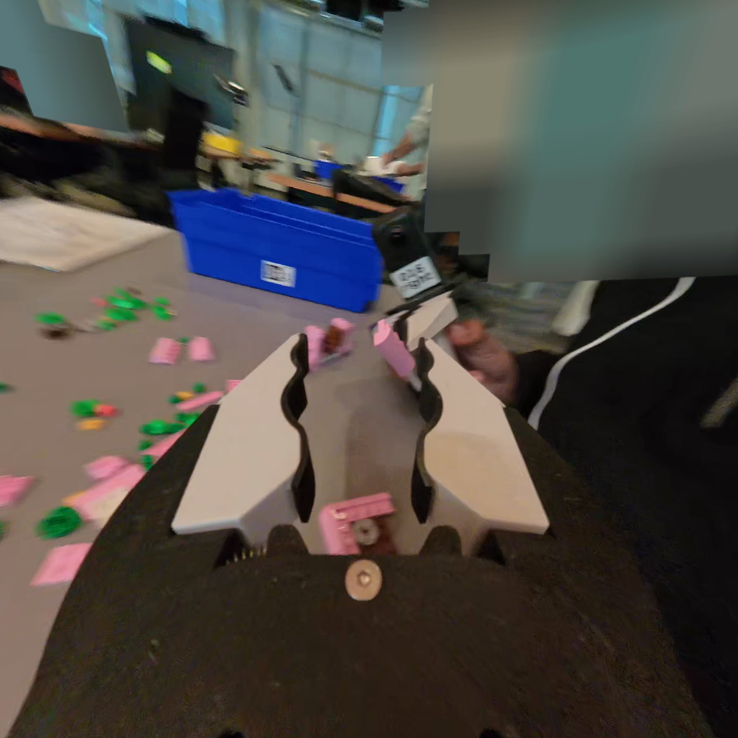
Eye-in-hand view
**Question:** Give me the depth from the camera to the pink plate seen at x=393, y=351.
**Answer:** It's about 0.17 m away.

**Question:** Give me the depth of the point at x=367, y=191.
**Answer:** It's about 1.51 m away.

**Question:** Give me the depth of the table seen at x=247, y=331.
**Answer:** It's about 0.36 m away.

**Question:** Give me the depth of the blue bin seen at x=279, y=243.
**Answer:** It's about 0.42 m away.

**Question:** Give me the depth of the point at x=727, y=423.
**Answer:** It's about 0.17 m away.

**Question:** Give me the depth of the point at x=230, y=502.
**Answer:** It's about 0.07 m away.

